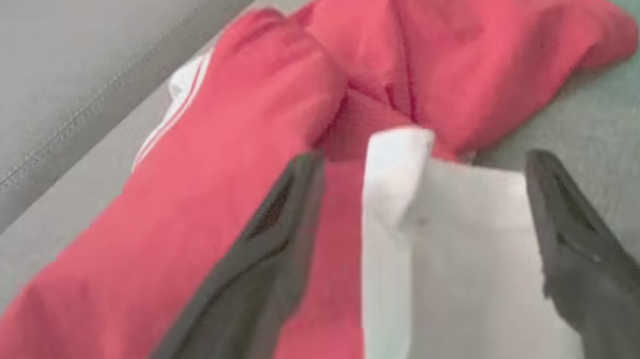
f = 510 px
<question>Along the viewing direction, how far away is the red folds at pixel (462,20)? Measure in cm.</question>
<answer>Roughly 20.4 cm</answer>
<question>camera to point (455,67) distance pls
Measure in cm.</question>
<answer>Roughly 19.3 cm</answer>
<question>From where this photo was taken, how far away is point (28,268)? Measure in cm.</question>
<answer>Roughly 28.9 cm</answer>
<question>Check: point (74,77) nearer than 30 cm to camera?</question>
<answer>No</answer>
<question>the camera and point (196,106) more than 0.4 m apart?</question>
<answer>No</answer>
